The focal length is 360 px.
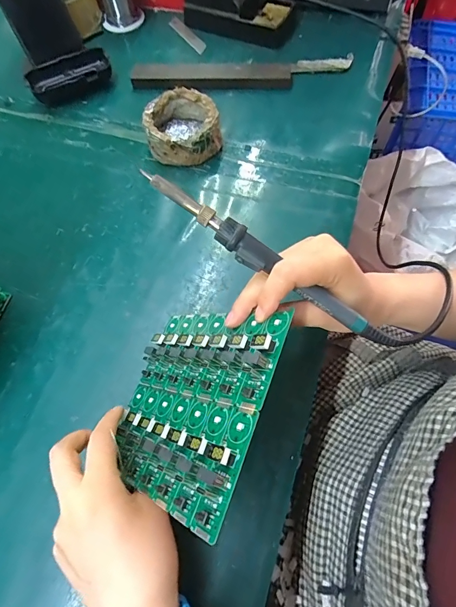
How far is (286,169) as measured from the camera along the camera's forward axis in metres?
0.406

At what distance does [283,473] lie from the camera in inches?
11.05

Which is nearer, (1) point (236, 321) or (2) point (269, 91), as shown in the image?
(1) point (236, 321)

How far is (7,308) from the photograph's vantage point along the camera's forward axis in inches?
14.00

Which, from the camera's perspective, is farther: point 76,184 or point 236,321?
point 76,184

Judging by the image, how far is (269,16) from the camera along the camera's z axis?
0.490m

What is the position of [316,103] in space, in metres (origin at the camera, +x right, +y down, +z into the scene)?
(0.112, -0.254, 0.450)

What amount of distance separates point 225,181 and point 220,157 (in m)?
0.037

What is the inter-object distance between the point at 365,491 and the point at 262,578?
0.340ft

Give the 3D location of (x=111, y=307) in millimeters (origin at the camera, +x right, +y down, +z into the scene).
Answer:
(-114, 4, 348)

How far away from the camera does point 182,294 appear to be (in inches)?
13.85

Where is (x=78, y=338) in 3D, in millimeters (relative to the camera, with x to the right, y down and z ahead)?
(-142, 33, 337)

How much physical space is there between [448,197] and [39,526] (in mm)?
1018

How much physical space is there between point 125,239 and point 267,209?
0.156 m

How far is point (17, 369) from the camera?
0.329m

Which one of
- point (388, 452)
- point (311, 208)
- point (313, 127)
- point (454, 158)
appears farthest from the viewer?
point (454, 158)

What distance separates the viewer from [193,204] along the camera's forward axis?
236 mm

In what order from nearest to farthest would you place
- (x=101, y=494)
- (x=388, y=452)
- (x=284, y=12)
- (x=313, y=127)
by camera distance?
1. (x=101, y=494)
2. (x=388, y=452)
3. (x=313, y=127)
4. (x=284, y=12)

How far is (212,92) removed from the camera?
0.460 meters

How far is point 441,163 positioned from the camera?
84.0 cm

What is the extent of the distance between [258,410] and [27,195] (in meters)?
0.375

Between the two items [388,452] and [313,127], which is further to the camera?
[313,127]

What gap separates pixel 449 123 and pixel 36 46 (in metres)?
0.901
